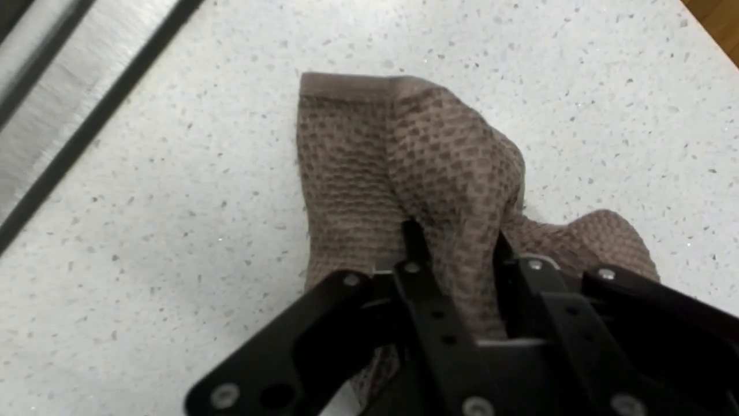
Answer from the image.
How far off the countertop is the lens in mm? 191
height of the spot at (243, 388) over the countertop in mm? 115
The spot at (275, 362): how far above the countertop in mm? 109
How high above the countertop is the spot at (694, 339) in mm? 107
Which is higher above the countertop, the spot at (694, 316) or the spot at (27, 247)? spot at (694, 316)
